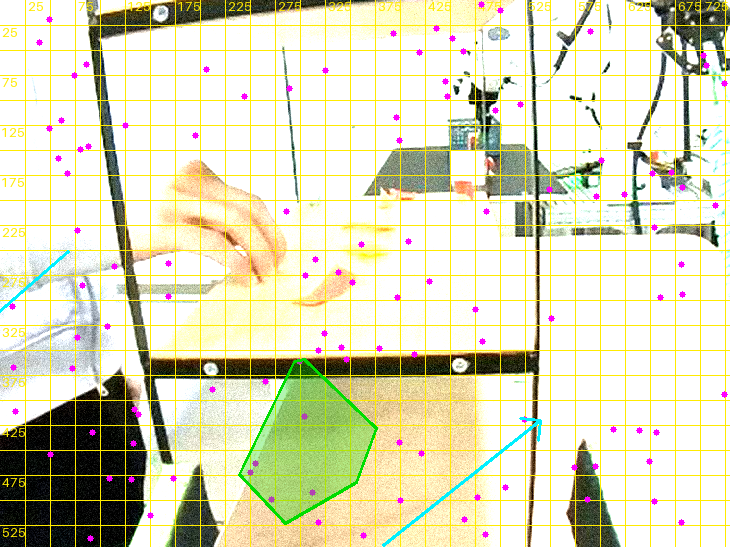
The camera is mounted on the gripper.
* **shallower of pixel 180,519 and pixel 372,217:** Pixel 180,519.
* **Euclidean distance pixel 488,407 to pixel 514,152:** 204.3 centimeters.
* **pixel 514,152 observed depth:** 249.0 centimeters.
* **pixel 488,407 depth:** 58.4 centimeters.
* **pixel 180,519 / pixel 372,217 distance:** 50.1 centimeters.
